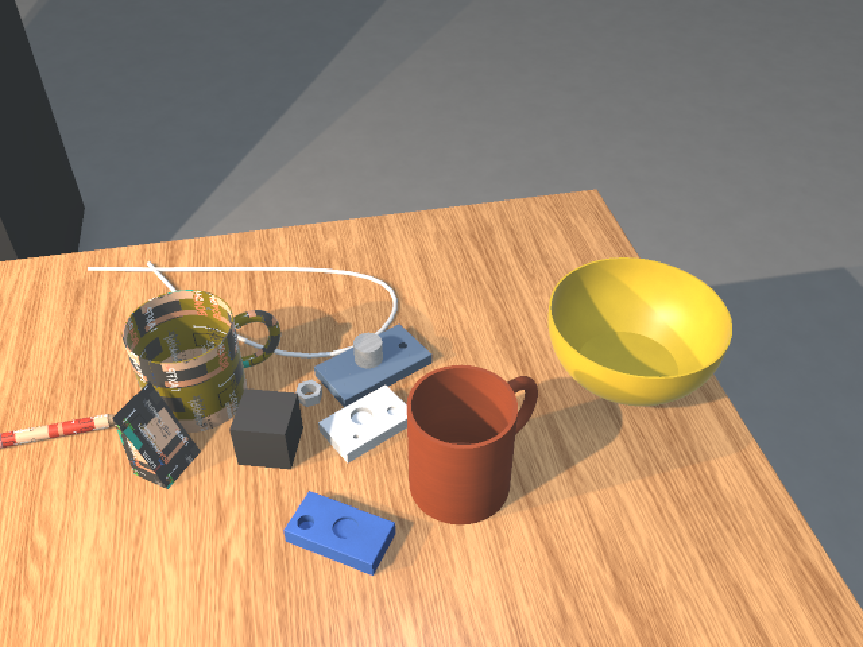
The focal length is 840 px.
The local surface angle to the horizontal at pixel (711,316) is 80 degrees.
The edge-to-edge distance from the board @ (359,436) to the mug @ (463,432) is 2.9 cm.
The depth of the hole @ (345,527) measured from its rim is 0.3 cm.
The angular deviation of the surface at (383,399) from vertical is 90 degrees.
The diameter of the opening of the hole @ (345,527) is 1.8 cm.
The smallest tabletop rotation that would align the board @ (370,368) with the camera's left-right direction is 37 degrees.
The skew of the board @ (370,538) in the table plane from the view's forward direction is 67 degrees.
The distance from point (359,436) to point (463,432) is 8.1 cm.
